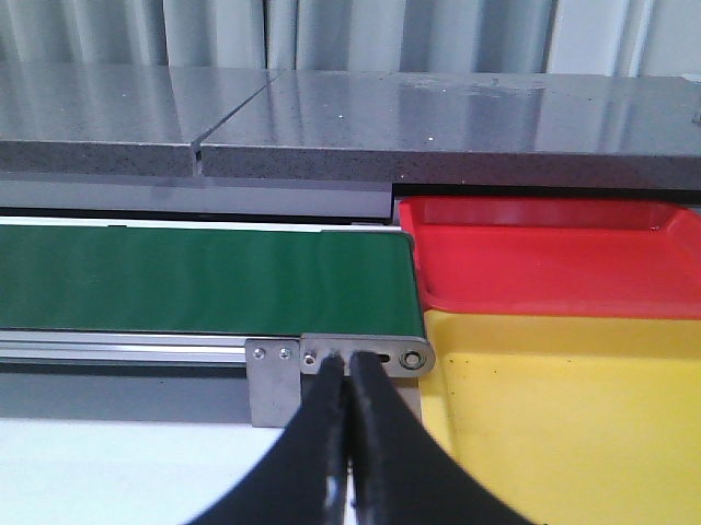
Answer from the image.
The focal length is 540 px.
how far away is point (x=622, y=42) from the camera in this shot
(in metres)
1.116
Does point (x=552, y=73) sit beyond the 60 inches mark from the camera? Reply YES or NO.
NO
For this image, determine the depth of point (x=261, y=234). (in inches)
17.9
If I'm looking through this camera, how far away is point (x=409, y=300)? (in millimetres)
364
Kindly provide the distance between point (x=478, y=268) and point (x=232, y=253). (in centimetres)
25.3
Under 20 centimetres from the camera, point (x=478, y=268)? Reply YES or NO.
NO
